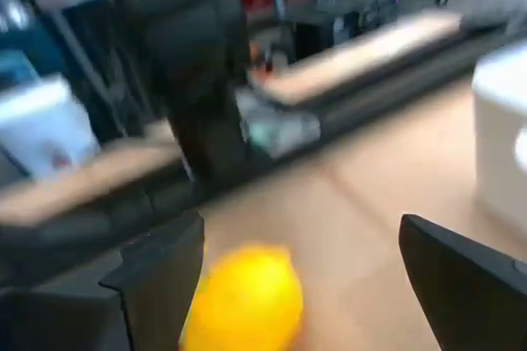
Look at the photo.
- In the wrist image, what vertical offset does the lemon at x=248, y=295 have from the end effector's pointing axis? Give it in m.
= down: 0.045
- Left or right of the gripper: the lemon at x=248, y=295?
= left
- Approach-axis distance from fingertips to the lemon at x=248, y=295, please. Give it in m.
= 0.019
